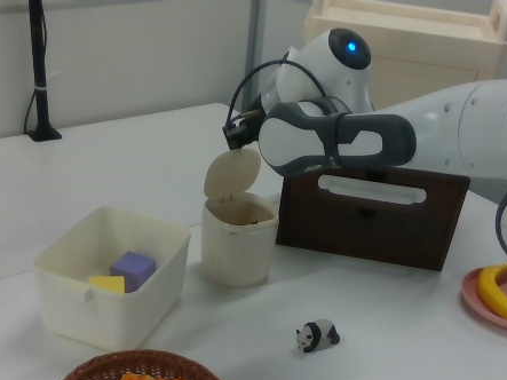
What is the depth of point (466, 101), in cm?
77.4
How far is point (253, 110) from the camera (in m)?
1.12
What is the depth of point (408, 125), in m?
0.81
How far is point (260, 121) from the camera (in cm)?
112.0
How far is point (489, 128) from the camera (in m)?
0.74
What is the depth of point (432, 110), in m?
0.80
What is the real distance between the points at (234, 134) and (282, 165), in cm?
24.2
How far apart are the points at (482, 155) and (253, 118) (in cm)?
45.6
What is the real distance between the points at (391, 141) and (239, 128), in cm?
39.4
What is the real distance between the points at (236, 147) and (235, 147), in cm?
0.4
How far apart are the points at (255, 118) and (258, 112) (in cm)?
1.3
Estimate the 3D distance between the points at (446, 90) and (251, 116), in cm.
39.5
